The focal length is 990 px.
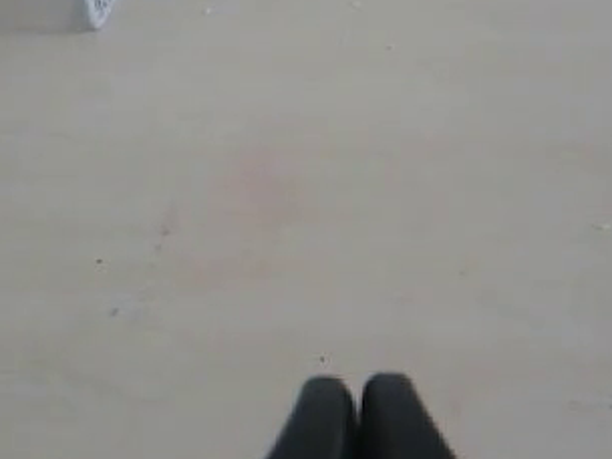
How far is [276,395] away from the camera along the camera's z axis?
35.9 centimetres

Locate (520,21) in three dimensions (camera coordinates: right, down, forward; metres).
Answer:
(0.124, -0.121, 0.565)

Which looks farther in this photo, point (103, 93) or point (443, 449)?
point (103, 93)

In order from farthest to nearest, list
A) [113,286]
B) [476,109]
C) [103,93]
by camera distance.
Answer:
1. [103,93]
2. [476,109]
3. [113,286]

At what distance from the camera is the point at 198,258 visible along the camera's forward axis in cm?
42.2

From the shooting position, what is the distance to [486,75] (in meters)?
0.52

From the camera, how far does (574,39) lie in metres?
0.54

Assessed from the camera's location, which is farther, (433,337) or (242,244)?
(242,244)

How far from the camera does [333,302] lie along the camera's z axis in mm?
394

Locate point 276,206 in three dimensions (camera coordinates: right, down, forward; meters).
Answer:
(-0.013, -0.010, 0.446)

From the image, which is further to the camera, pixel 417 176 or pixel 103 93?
pixel 103 93

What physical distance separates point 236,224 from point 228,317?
0.06 m

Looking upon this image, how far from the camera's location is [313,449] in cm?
9.7

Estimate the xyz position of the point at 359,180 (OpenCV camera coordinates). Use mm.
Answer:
(25, -23, 457)

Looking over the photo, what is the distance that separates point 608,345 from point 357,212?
4.98 inches

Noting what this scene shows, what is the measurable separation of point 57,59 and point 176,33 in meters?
0.07

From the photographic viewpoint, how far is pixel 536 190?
43.9cm

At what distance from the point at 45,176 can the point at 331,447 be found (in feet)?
1.33

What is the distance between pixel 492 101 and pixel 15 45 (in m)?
0.28

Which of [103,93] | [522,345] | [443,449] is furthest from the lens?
[103,93]

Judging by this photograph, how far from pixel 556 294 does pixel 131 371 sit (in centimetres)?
16.5

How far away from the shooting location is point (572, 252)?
1.327ft

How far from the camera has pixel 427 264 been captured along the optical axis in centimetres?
40.6
